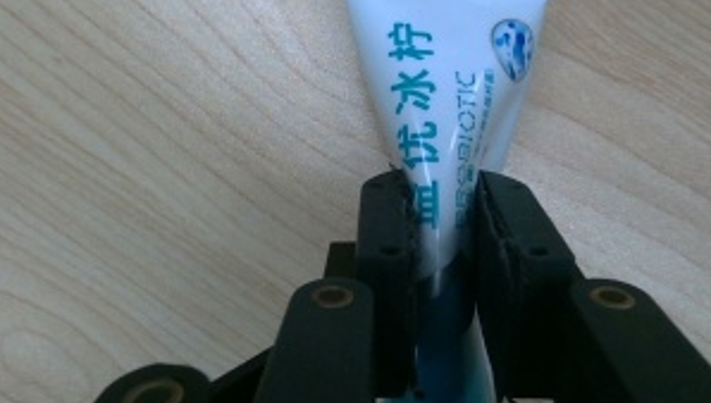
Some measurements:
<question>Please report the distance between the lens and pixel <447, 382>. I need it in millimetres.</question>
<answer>88</answer>
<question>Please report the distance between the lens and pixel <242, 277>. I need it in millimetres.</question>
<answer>123</answer>
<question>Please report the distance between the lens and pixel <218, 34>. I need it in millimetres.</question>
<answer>124</answer>
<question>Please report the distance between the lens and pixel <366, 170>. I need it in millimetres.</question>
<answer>122</answer>
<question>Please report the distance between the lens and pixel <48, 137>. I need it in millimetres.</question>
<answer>127</answer>
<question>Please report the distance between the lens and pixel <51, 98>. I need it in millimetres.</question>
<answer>127</answer>
